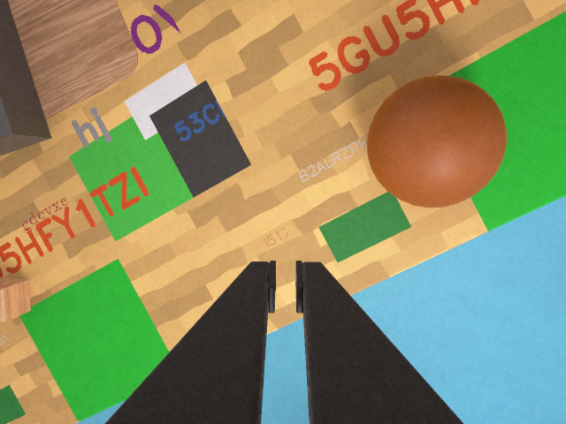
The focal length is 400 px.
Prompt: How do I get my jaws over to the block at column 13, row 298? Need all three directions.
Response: left 0.209 meters, down 0.118 meters and forward 0.149 meters

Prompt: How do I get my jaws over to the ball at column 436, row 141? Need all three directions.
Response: right 0.072 meters, up 0.019 meters and forward 0.087 meters

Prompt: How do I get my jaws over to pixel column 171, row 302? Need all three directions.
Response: left 0.087 meters, down 0.120 meters and forward 0.147 meters

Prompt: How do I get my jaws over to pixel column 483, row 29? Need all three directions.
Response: right 0.123 meters, up 0.070 meters and forward 0.172 meters

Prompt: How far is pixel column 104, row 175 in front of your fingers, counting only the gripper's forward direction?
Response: 0.183 meters

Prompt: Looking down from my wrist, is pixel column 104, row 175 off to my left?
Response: yes

